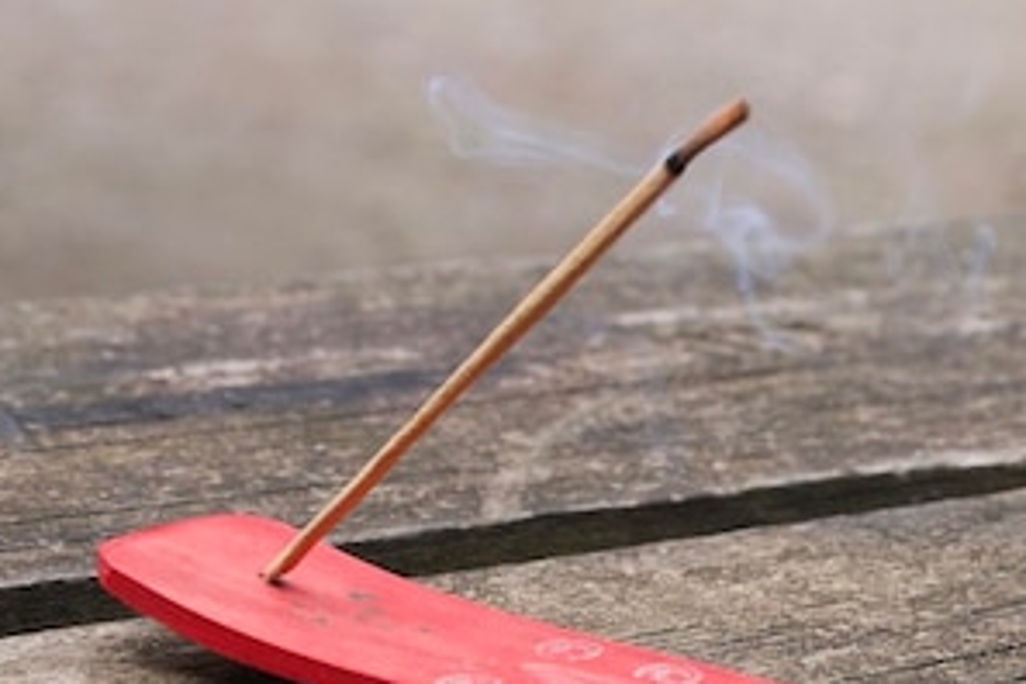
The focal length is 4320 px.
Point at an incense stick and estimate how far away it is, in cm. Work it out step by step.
Location: (509, 333)
Edges: (267, 578), (741, 101)
Size in pixels = √((741 - 267)² + (578 - 101)²) = 672 px
True size ≈ 10.1 cm
Depth = focal length · true size / size in pixels = 4320 · 10.1 / 672 = 64.9 cm
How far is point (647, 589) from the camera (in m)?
0.709
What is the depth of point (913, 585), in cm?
71.3
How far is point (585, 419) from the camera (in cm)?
80.0
